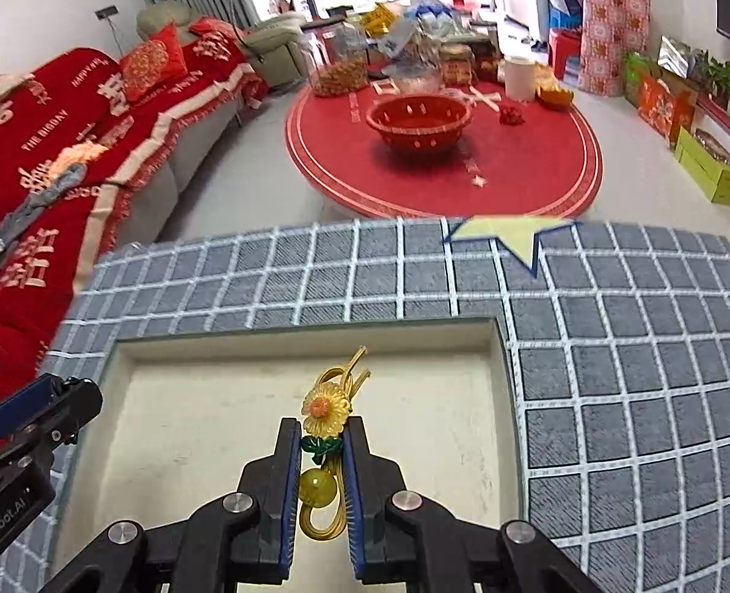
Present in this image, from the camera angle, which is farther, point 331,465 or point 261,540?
point 331,465

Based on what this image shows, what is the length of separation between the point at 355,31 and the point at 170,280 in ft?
3.331

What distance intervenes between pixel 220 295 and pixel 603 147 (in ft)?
5.659

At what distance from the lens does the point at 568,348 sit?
0.755 ft

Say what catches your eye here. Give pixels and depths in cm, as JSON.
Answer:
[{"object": "grey checked rug", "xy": [633, 408], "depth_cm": 19.4}, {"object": "yellow flower hairpin", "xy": [325, 404], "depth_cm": 11.4}]

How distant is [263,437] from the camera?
0.726ft

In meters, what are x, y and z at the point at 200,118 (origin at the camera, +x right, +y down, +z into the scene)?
(-0.677, -0.791, 1.387)

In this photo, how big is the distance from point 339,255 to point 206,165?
1.732 m

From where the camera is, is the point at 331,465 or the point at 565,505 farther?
the point at 565,505

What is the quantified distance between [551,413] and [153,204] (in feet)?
4.215

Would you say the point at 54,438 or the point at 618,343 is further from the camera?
the point at 618,343

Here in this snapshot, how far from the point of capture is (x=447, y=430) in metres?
0.209

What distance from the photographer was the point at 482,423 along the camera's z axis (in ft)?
0.685

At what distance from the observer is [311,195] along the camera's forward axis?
1366 mm

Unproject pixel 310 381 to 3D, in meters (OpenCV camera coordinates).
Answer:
(-0.036, 0.057, 0.243)

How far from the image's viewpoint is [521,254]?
0.290 metres

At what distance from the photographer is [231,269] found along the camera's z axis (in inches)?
13.30

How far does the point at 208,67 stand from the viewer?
1.526 metres
